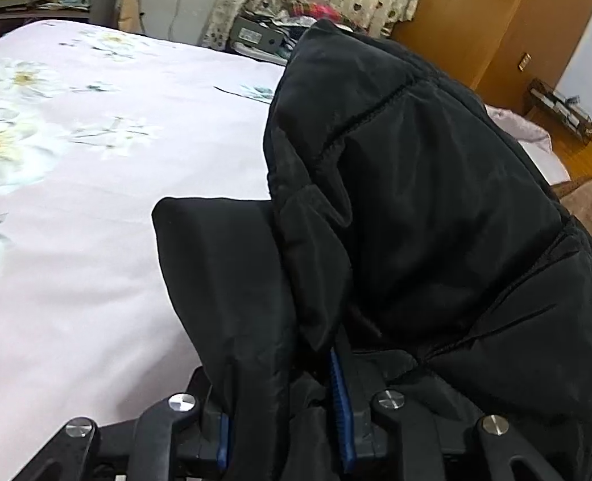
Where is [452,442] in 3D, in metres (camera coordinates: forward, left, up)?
(0.065, -0.037, -0.046)

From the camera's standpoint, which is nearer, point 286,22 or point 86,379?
point 86,379

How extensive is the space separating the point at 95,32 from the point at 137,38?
121 millimetres

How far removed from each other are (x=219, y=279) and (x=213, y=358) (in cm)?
2.0

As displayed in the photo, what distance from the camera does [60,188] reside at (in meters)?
0.30

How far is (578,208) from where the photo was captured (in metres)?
0.73

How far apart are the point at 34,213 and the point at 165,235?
0.874 feet

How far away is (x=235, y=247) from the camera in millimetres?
91

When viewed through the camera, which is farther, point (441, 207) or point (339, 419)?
point (441, 207)

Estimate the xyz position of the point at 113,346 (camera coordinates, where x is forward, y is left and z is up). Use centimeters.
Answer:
(22.8, 13.6, -8.0)

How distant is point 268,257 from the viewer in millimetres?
91

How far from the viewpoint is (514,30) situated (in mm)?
1009

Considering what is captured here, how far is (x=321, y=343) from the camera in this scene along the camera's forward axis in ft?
0.29

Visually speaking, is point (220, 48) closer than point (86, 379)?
No

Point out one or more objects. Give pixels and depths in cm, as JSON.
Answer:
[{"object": "pink floral bedsheet", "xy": [33, 204], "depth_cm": 26.9}]

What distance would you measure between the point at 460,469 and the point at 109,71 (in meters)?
0.72

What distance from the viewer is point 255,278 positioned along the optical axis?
8.7 cm

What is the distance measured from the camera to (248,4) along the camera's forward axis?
1376 mm
